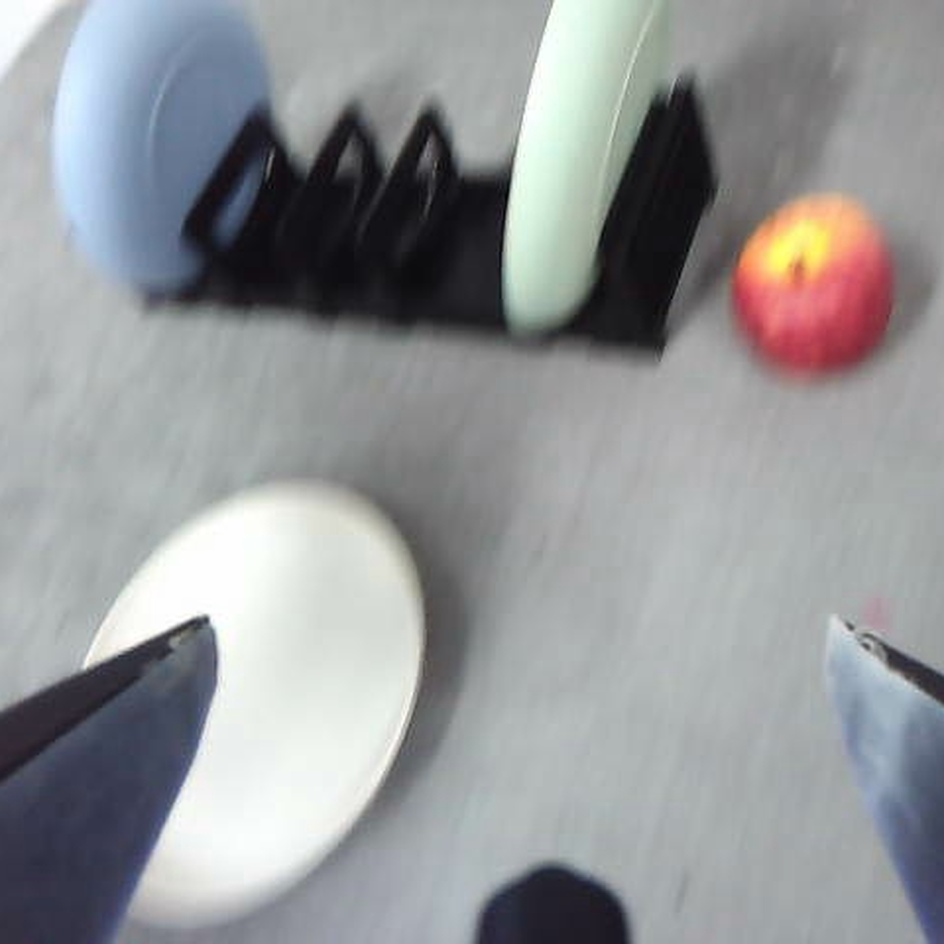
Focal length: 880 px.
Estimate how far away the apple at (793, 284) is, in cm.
38.1
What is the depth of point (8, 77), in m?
0.921
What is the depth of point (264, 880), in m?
0.400
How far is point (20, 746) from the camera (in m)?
0.087
